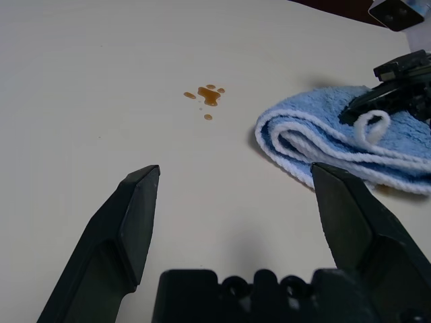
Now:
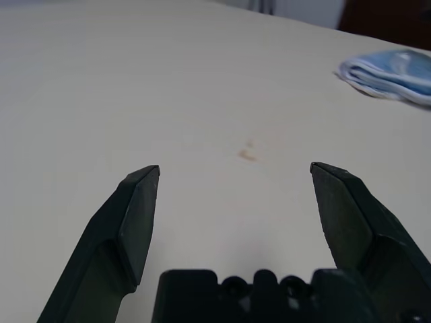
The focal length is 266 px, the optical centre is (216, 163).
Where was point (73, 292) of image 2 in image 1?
on the gripper
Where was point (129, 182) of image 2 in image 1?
on the gripper
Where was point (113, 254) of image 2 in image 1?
on the gripper
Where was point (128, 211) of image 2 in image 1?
on the gripper
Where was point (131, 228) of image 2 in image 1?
on the gripper
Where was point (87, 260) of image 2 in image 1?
on the gripper
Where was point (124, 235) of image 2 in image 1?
on the gripper
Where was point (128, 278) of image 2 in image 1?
on the gripper
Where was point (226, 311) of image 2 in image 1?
on the gripper
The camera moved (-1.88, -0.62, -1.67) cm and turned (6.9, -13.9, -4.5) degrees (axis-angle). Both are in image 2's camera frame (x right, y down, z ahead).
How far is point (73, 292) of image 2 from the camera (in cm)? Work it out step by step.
Same point in image 1: it moves with the camera, so can't triangulate
Depth by eye ≈ 6.5 cm
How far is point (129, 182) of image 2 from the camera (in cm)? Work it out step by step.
Same point in image 1: it moves with the camera, so can't triangulate
Depth by eye ≈ 10.1 cm
